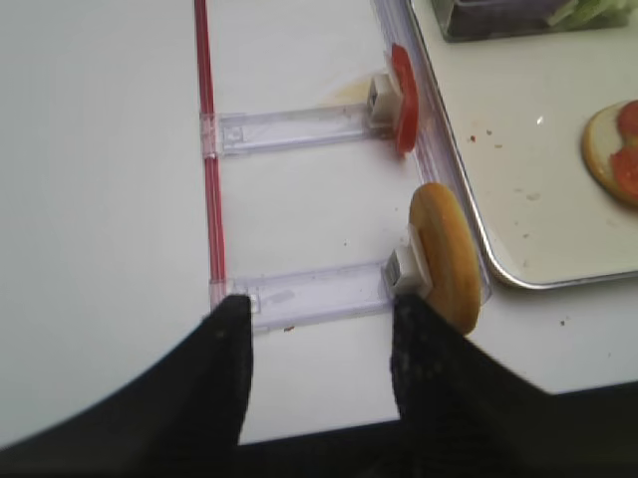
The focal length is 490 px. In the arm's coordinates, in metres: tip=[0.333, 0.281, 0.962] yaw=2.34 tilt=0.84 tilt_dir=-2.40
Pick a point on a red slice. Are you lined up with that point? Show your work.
Red slice: at (623, 179)
Spot straight below the gripper: (309, 409)
Error right in the image: about 0.232 m
Error up in the image: about 0.157 m
Image right, in the arm's axes = (cos(yaw), sin(yaw)) = (cos(2.34), sin(2.34)) = (-0.696, 0.718)
Image up, in the arm's axes = (-sin(yaw), cos(yaw)) = (-0.718, -0.696)
Move = error right * image right + error up * image up = 0.232 * (-0.696, 0.718) + 0.157 * (-0.718, -0.696) = (-0.274, 0.057) m
Goal = tip + move = (0.333, 0.281) + (-0.274, 0.057) = (0.059, 0.338) m
Distance to move = sqrt((-0.274)^2 + 0.057^2) = 0.280 m
Lined up (within 0.02 m)? 0.280 >= 0.02, so no
